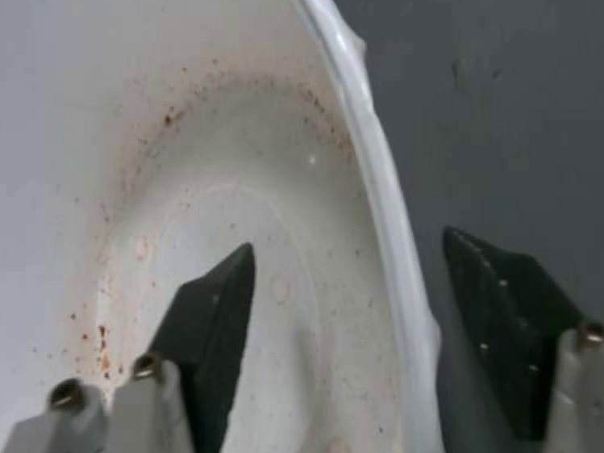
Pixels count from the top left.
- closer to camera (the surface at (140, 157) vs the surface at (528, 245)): The surface at (528, 245).
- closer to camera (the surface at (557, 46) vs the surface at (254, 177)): The surface at (557, 46).
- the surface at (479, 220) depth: 16.0cm.
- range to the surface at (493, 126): 15.9cm.
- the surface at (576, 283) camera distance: 14.6cm.
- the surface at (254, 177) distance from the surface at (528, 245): 12.4cm.
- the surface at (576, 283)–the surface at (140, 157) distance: 21.0cm.
